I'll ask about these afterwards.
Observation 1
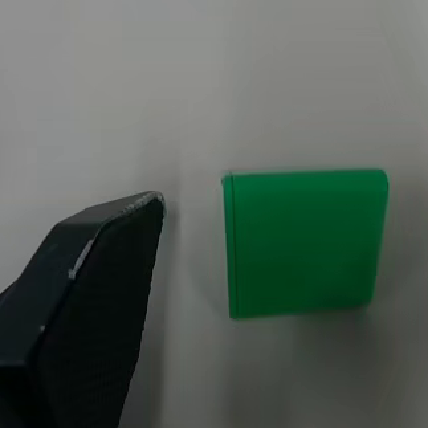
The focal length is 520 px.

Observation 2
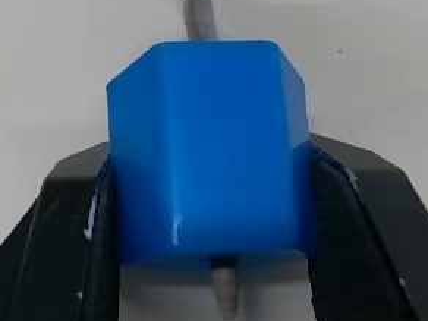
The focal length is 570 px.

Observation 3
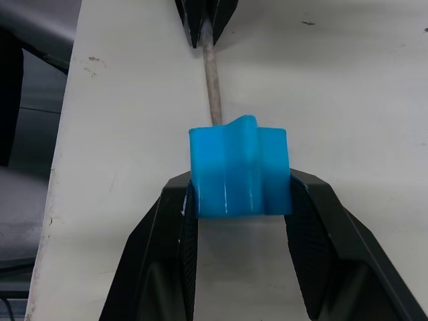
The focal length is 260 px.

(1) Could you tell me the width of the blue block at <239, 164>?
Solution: The physical width of the blue block at <239, 164> comes out to 3.2 centimetres.
